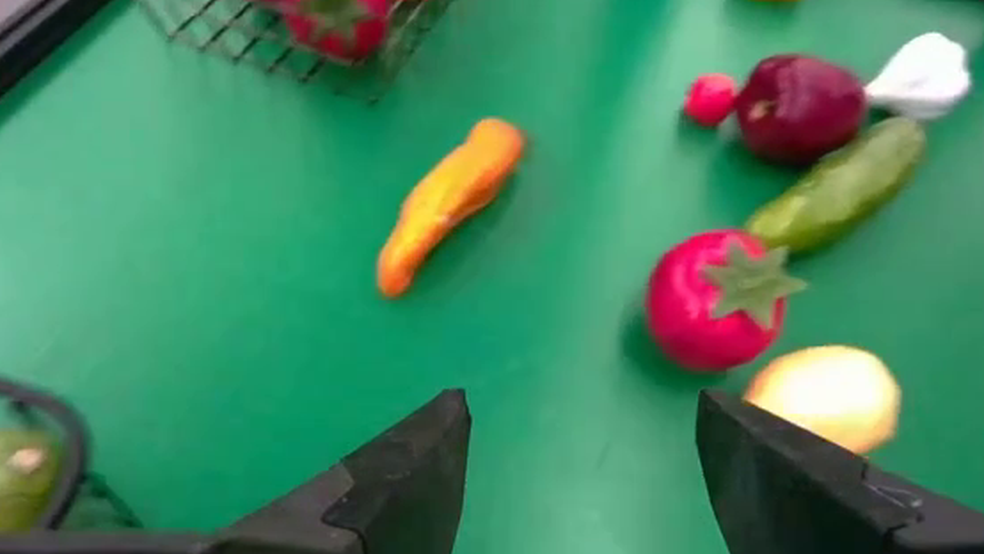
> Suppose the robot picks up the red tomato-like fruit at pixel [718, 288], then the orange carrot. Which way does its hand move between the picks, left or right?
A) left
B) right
A) left
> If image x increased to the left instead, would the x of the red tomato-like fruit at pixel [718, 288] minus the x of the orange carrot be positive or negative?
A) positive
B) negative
B) negative
